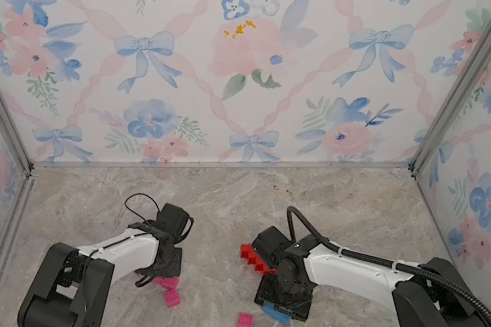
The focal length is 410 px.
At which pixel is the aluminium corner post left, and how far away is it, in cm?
(18, 145), 118.3 cm
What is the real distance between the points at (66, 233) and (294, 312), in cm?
61.1
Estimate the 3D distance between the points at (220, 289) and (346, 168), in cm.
56.3
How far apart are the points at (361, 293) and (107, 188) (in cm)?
77.7
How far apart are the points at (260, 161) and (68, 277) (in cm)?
82.4
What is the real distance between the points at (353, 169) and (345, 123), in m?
0.15
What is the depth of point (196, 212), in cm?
112.9
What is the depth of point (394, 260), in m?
0.55
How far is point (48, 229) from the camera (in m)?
1.09
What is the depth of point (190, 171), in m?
1.22
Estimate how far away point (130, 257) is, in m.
0.60
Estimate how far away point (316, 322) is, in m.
0.92
